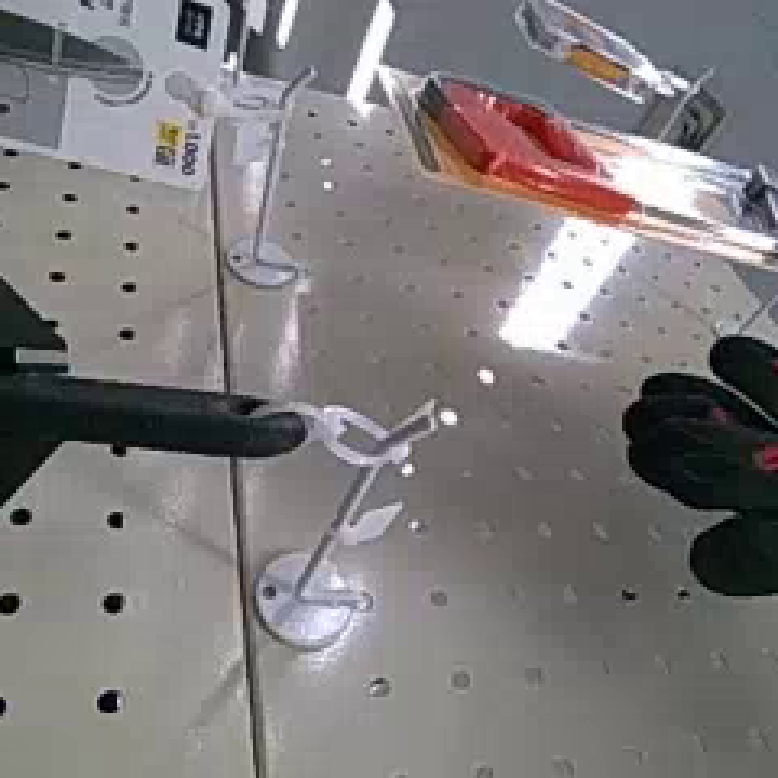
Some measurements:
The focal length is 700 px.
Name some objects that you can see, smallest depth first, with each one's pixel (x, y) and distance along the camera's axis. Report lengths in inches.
white pegboard hook: [303, 601]; 9.0 in
red packaged tool: [504, 137]; 12.1 in
white pegboard hook: [254, 260]; 13.3 in

